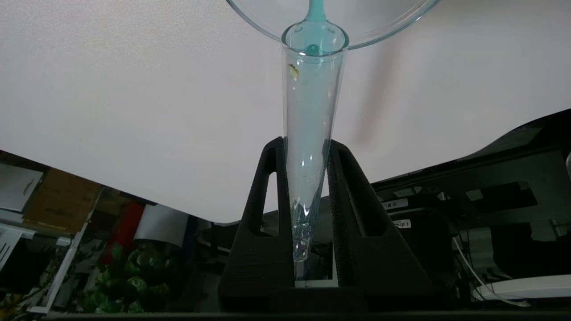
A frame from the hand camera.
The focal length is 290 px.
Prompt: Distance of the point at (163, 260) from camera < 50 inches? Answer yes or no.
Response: No

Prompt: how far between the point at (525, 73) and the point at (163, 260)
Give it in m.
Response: 2.237

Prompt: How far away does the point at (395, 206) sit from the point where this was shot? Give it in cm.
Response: 32.9

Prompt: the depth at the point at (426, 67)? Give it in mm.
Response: 175

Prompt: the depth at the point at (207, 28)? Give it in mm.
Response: 168

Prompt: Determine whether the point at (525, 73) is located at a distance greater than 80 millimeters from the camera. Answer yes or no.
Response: Yes

